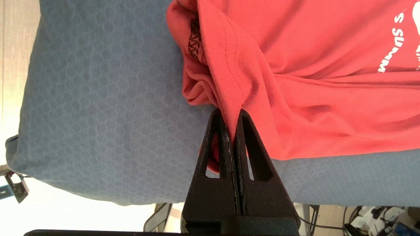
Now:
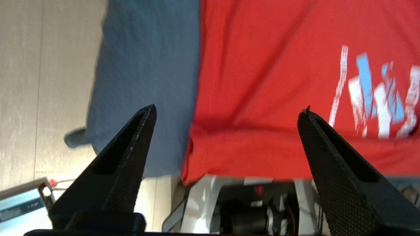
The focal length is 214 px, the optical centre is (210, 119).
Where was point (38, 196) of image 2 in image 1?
[6, 184]
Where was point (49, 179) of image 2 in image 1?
hidden
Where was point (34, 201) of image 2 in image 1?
[1, 189]
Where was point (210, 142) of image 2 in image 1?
hidden
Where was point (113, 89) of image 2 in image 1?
[50, 98]
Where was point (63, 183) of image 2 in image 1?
hidden
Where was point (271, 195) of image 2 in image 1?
hidden
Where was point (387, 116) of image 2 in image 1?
out of view
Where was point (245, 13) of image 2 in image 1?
out of view
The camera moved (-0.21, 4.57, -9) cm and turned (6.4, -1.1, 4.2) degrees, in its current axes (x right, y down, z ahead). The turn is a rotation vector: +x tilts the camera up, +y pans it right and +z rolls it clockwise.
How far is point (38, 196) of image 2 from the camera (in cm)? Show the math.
In image 1: (6, 184)
Lens distortion: small
Without the rotation = (6, 184) rotated by (-6.4, 1.1, -4.2) degrees = (11, 225)
Shift in y = 225 - 196 = 29 px
Pixels from centre = 225 - 119 = 106 px
Depth = (focal length × move down - pixels from centre × move ahead) / shift = (214 × 4.57 - 106 × (-9)) / 29 = (977.98 - (-954)) / 29 = 1931.98 / 29 = 66.6 cm
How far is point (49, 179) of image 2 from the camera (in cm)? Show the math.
In image 1: hidden, so can't triangulate
Depth by eye ≈ 73.7 cm
